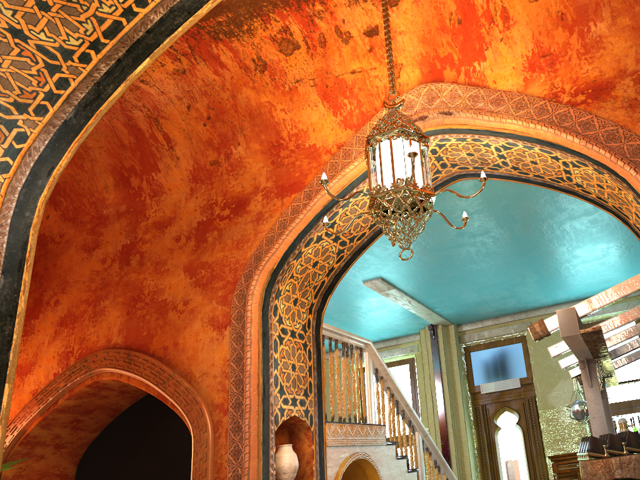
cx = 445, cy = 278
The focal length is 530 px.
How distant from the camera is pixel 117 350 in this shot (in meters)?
5.44

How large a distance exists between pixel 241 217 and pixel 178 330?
1.28 m

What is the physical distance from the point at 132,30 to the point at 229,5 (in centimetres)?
158

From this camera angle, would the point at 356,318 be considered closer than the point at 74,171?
No

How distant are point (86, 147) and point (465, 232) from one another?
4625mm

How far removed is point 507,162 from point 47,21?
147 inches

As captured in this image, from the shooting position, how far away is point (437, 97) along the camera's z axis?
191 inches

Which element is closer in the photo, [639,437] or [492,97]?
[492,97]

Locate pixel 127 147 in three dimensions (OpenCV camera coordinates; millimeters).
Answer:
(-3453, -1401, 5694)

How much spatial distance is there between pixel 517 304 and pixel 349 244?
20.5 feet

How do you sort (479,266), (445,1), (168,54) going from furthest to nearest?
1. (479,266)
2. (168,54)
3. (445,1)

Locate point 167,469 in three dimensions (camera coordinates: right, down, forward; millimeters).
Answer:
(-3043, 2102, 5842)

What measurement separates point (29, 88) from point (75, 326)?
366 centimetres

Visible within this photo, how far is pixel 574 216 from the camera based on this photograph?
7540 mm

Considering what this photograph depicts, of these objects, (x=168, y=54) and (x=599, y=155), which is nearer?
(x=599, y=155)

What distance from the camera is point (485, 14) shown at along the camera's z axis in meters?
4.62

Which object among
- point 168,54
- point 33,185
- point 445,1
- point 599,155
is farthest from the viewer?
point 168,54

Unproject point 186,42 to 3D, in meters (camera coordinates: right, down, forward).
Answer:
(-2.40, -2.12, 4.80)

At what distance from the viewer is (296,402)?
533 cm

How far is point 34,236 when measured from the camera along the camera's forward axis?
3.18 metres

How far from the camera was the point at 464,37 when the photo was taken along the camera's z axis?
4728 mm

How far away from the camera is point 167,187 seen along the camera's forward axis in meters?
5.77

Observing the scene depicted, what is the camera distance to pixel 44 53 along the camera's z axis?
2.91 meters
